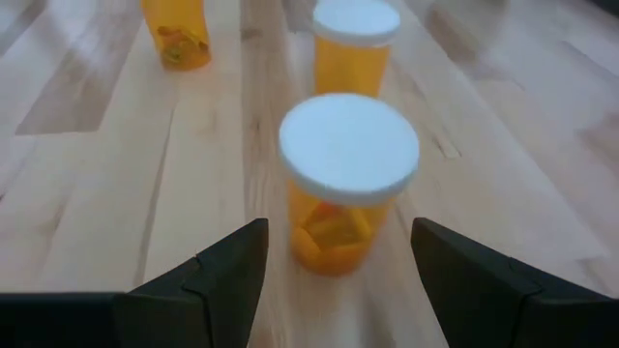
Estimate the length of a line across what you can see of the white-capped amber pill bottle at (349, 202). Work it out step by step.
Physical span ≈ 7.5 cm
Edges: (349, 94), (349, 272)
Span in the image = 272 − 94 = 178 px
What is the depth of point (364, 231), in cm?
11.4
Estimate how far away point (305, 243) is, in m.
0.13
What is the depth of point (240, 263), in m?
0.08
